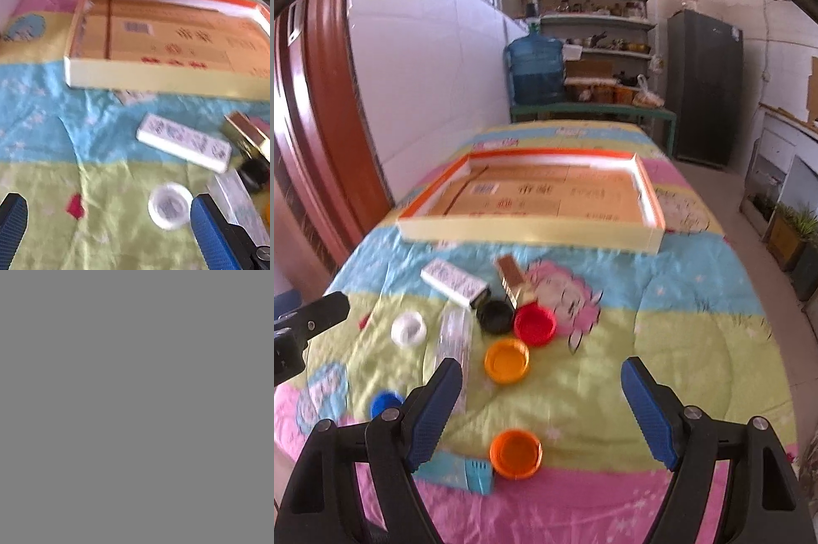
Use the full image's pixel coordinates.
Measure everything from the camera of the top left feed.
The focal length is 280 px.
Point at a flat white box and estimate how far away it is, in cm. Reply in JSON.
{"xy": [183, 142], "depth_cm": 21.7}
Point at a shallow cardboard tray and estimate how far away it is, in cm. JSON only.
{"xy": [188, 83], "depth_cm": 25.7}
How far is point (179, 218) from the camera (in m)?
0.180
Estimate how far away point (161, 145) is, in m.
0.220
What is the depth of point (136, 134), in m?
0.231
